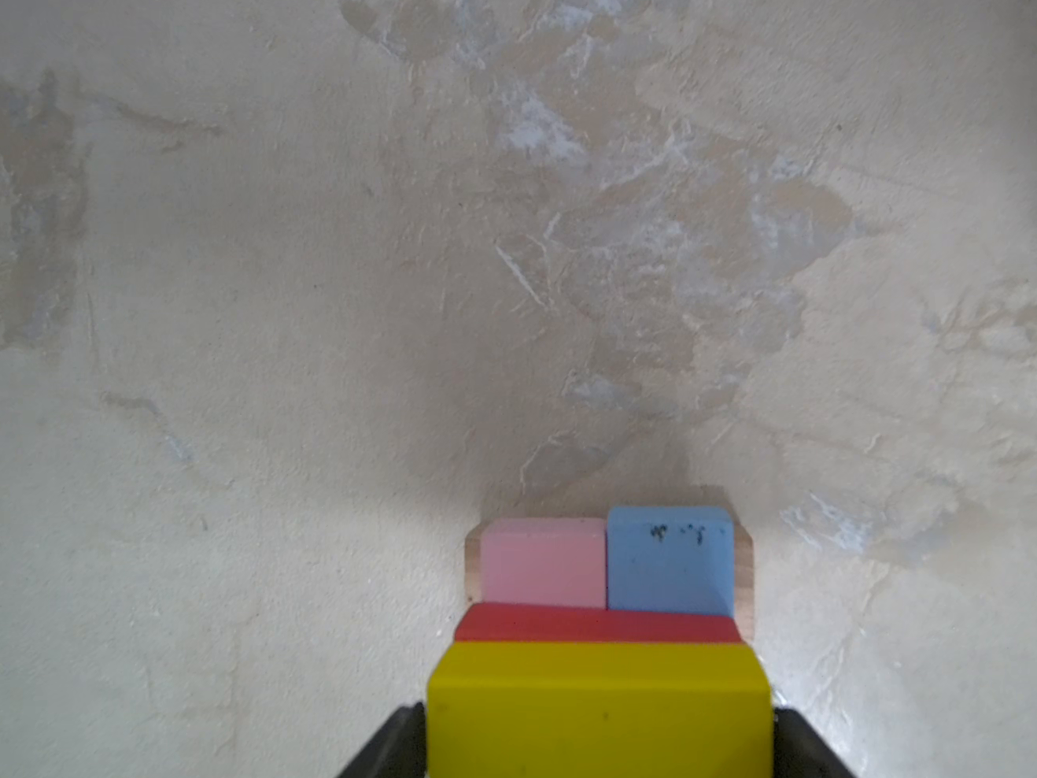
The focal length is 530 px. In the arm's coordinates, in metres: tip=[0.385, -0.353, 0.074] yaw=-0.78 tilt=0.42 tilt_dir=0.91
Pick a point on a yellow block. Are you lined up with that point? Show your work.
Yellow block: at (598, 750)
Spot straight below the gripper: (593, 694)
Error right in the picture ≈ 0.001 m
Error up in the picture ≈ -0.007 m
Picture right, in the arm's axes = (cos(yaw), sin(yaw)) = (cos(-0.78), sin(-0.78)) = (0.711, -0.703)
Picture up, in the arm's axes = (-sin(yaw), cos(yaw)) = (0.703, 0.711)
Move = error right * picture right + error up * picture up = 0.001 * (0.711, -0.703) + (-0.007) * (0.703, 0.711) = (-0.004, -0.006) m
New position = tip + move = (0.385, -0.353) + (-0.004, -0.006) = (0.381, -0.359) m
Distance to move = sqrt((-0.004)^2 + (-0.006)^2) = 0.007 m
Lined up (within 0.02 m)? 0.007 < 0.02, so yes
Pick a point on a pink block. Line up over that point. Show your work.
Pink block: at (540, 556)
Spot straight below the gripper: (593, 694)
Error right in the picture ≈ -0.013 m
Error up in the picture ≈ 0.014 m
Picture right, in the arm's axes = (cos(yaw), sin(yaw)) = (cos(-0.78), sin(-0.78)) = (0.711, -0.703)
Picture up, in the arm's axes = (-sin(yaw), cos(yaw)) = (0.703, 0.711)
Move = error right * picture right + error up * picture up = -0.013 * (0.711, -0.703) + 0.014 * (0.703, 0.711) = (0.001, 0.019) m
New position = tip + move = (0.385, -0.353) + (0.001, 0.019) = (0.386, -0.334) m
Distance to move = sqrt(0.001^2 + 0.019^2) = 0.019 m
Lined up to begin with (within 0.02 m)? 0.019 < 0.02, so yes
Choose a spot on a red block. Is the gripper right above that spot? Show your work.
Red block: at (493, 622)
Spot straight below the gripper: (593, 694)
Error right in the picture ≈ -0.022 m
Error up in the picture ≈ 0.004 m
Picture right, in the arm's axes = (cos(yaw), sin(yaw)) = (cos(-0.78), sin(-0.78)) = (0.711, -0.703)
Picture up, in the arm's axes = (-sin(yaw), cos(yaw)) = (0.703, 0.711)
Move = error right * picture right + error up * picture up = -0.022 * (0.711, -0.703) + 0.004 * (0.703, 0.711) = (-0.013, 0.018) m
New position = tip + move = (0.385, -0.353) + (-0.013, 0.018) = (0.372, -0.335) m
Distance to move = sqrt((-0.013)^2 + 0.018^2) = 0.022 m
Lined up (within 0.02 m)? 0.022 >= 0.02, so no
